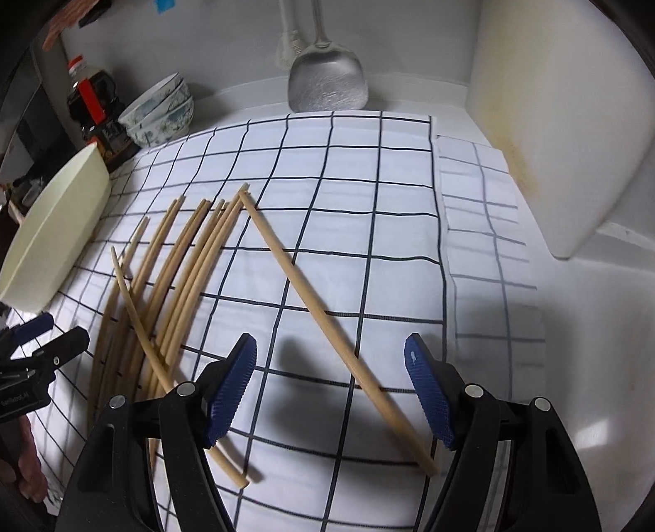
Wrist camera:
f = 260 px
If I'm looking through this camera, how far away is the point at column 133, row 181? 26.3 centimetres or so.
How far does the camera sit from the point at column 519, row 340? I'd say 11.9 centimetres.
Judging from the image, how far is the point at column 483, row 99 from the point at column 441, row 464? Straight line: 36.9 centimetres.
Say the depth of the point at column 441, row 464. 9.0 centimetres.
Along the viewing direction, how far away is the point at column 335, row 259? Depth: 16.2 centimetres.
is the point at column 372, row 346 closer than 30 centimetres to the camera yes
